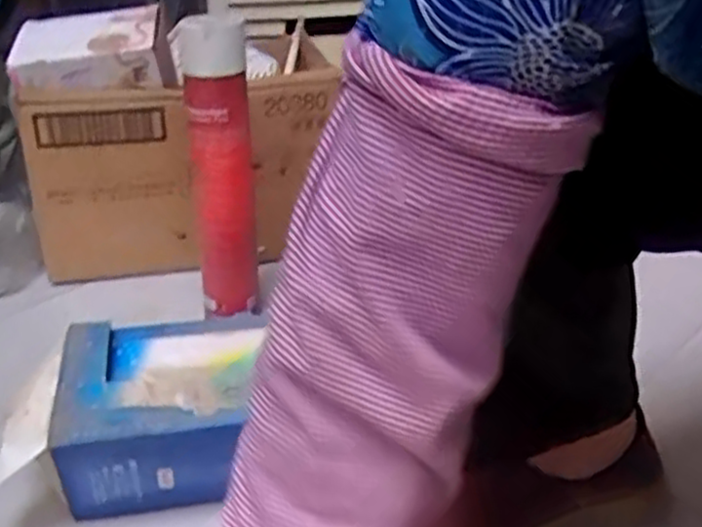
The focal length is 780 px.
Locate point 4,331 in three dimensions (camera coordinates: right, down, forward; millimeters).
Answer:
(-401, 79, 863)

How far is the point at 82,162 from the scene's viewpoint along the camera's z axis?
86.1cm

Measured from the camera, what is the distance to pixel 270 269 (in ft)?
3.138

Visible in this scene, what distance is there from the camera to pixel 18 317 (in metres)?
0.885

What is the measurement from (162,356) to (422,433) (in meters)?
0.418

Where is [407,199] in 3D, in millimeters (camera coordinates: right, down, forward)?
(18, -21, 255)

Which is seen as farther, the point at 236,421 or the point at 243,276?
the point at 243,276

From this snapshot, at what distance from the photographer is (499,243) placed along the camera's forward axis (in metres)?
0.262

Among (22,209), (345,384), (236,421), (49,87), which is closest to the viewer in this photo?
(345,384)

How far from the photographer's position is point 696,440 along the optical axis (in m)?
0.775

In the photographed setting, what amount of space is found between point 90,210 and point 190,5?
1266mm

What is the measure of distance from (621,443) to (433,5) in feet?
1.407

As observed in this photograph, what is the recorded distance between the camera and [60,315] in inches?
35.29

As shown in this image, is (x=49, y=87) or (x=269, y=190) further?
(x=269, y=190)

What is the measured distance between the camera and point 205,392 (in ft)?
1.995

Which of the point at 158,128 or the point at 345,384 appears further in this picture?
the point at 158,128

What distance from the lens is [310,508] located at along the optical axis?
0.977 feet

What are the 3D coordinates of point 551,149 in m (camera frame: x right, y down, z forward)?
(0.062, -0.035, 0.250)

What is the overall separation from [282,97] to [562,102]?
70.1 cm

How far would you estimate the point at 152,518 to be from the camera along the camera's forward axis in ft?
1.994

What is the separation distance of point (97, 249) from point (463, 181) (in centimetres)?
74.3

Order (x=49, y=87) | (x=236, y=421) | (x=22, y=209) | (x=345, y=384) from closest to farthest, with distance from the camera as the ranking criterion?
(x=345, y=384)
(x=236, y=421)
(x=49, y=87)
(x=22, y=209)
